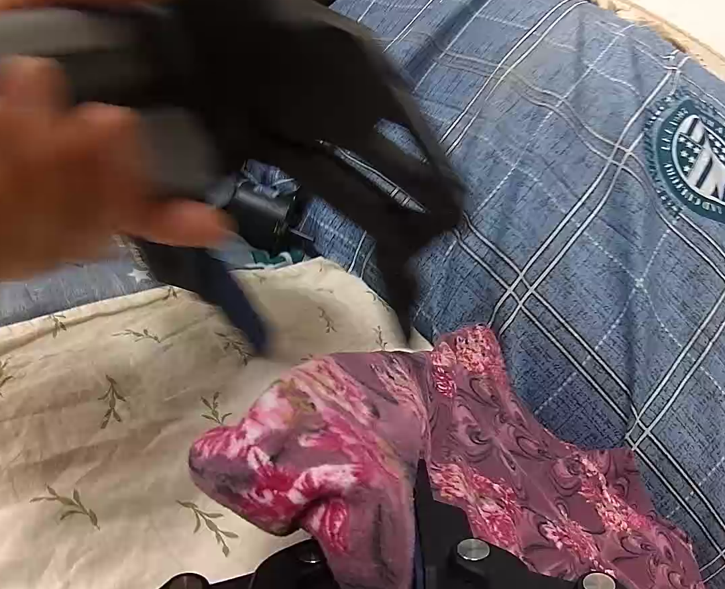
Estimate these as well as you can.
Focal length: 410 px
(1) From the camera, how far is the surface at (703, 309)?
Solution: 10.2 inches.
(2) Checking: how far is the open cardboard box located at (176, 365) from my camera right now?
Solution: Open cardboard box not found.
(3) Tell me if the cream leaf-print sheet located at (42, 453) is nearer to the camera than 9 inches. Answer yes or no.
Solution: Yes.
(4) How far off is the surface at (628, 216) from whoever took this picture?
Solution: 11.8 inches.
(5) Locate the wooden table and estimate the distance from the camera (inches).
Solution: Not in frame.
